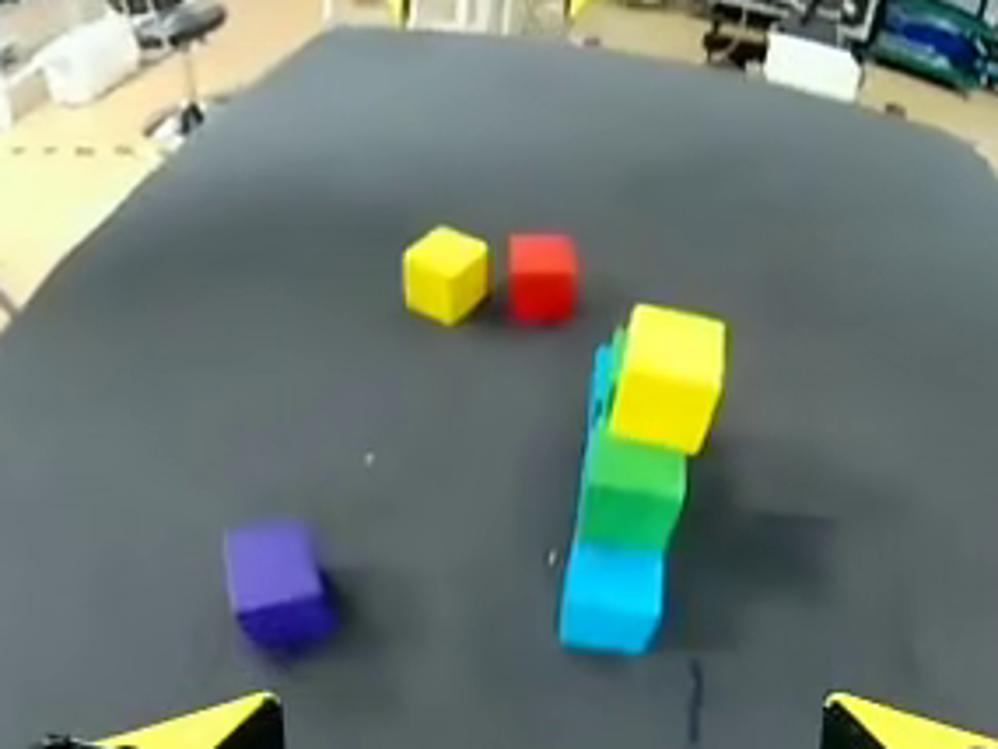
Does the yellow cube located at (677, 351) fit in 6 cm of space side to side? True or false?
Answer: true
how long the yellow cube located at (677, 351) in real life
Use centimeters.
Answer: 4.3 cm
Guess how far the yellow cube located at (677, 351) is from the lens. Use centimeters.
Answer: 22.1 cm
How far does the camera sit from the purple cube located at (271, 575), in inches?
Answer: 8.6 in
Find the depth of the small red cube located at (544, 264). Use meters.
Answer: 0.345 m
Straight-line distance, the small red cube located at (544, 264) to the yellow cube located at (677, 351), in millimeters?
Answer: 145 mm
